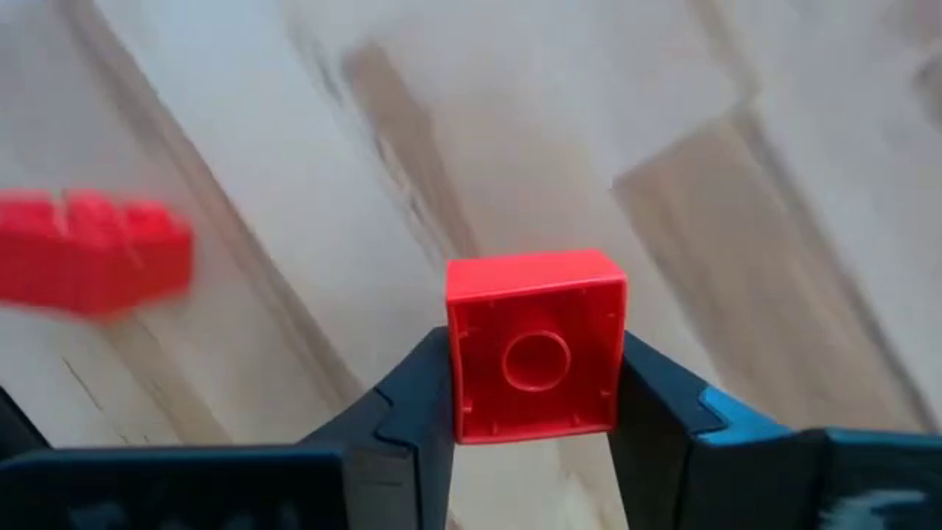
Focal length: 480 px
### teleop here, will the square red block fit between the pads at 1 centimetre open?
no

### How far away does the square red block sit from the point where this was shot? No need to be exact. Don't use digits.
nine centimetres

